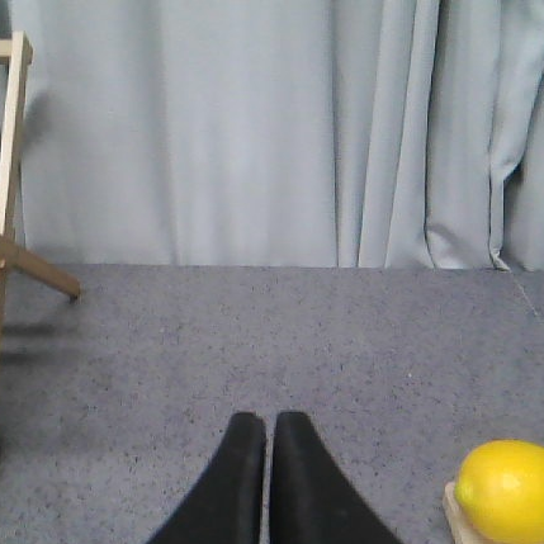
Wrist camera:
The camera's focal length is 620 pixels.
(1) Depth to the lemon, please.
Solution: 39.4 cm from the camera.
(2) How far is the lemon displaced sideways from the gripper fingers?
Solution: It's 15.9 cm right.
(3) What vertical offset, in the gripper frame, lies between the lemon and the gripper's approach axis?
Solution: 19.2 cm down relative to the gripper axis.
